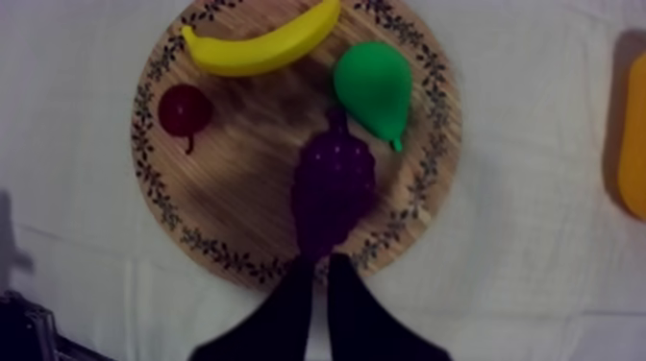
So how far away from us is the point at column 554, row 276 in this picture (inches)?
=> Roughly 13.0 in from the viewpoint.
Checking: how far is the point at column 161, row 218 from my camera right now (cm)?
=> 32.4 cm, roughly.
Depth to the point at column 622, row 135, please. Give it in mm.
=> It's roughly 318 mm from the lens.
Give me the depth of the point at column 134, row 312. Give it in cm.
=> The camera is 34.6 cm from the point at column 134, row 312.
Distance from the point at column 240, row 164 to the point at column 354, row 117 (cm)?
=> Just about 11.0 cm.
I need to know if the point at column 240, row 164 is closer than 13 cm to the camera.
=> No
